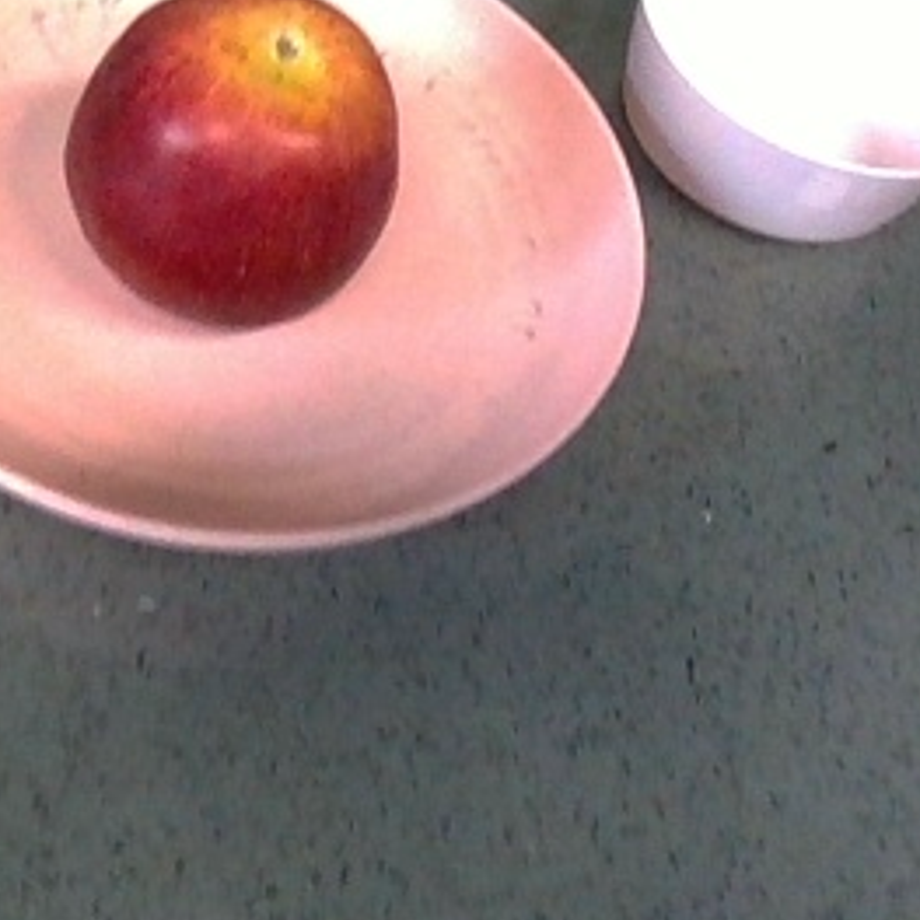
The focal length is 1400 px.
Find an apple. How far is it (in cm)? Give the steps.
Location: (229, 148)
Endpoints: (64, 153), (397, 153)
Span in the image = 397 - 64 = 333 px
Actual span ≈ 7.8 cm
Distance from the camera = focal length × actual span / span in the image = 1400 × 7.8 / 333 = 32.8 cm
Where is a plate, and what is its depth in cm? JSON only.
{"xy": [369, 418], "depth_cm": 35.2}
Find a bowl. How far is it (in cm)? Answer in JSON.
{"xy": [813, 78], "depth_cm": 46.5}
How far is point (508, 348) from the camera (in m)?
0.373
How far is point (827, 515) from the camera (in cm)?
36.8
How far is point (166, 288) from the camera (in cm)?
32.8
